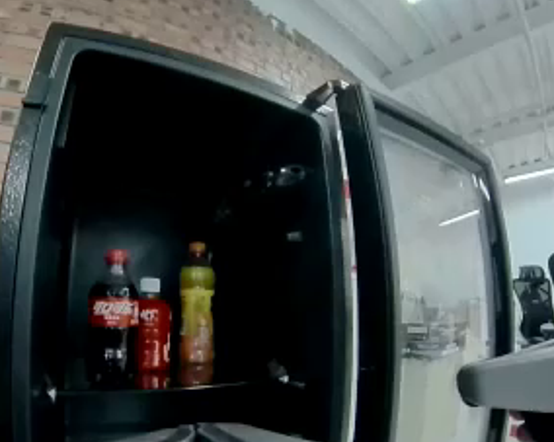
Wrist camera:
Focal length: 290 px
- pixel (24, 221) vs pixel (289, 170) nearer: pixel (24, 221)
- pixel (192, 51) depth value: 1210 millimeters
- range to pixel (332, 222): 387 millimeters
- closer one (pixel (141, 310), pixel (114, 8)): pixel (141, 310)
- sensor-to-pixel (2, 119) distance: 588 millimeters
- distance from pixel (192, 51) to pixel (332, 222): 1191 millimeters
